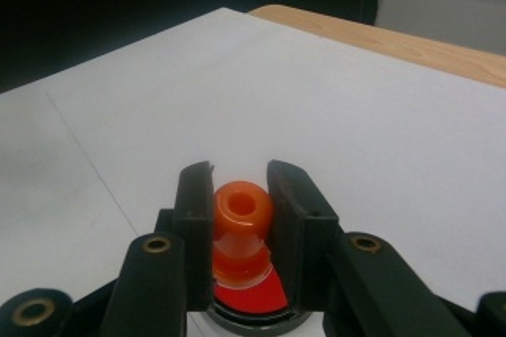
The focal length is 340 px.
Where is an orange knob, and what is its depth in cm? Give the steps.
Location: (244, 207)
Edge pixels: (241, 289), (244, 182)
Apparent size = √((244 − 241)² + (289 − 182)²) = 107 px
Physical size ≈ 3.1 cm
Depth = focal length × physical size / apparent size = 340 × 3.1 / 107 = 9.9 cm
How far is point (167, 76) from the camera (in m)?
0.385
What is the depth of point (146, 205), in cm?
24.1
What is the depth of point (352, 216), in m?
0.206
